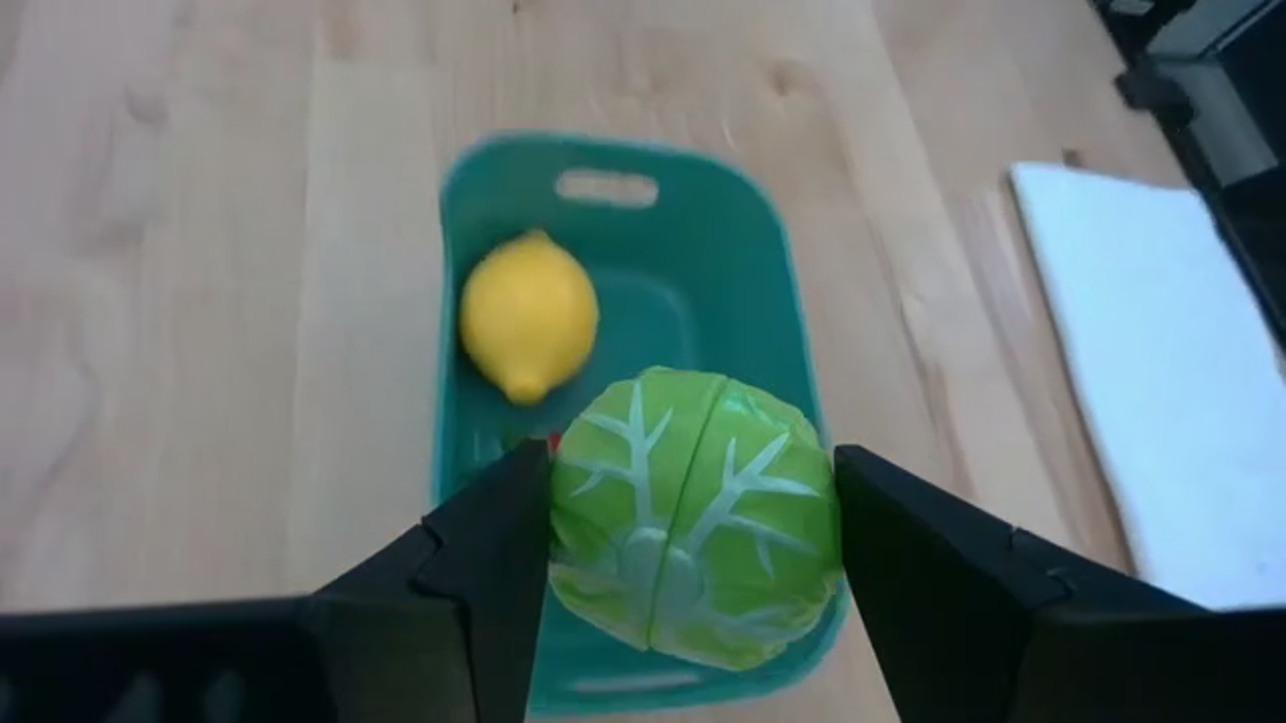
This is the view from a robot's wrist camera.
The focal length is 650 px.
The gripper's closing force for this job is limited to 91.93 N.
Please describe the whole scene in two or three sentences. A black two-fingered gripper holds a green toy cabbage with pale veins above a teal bin that has a yellow lemon in it. The bin sits on a light wooden surface. A white rectangular item lies to the right, with some dark equipment at the upper right edge.
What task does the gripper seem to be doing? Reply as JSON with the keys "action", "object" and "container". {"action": "placing into or lifting out of", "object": "toy cabbage", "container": "bin"}
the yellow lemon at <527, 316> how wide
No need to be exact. Looks like 46 mm.
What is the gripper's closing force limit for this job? The closing force is limited to 91.93 N.
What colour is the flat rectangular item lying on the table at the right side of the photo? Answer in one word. White
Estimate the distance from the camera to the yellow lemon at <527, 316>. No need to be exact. Roughly 195 mm.
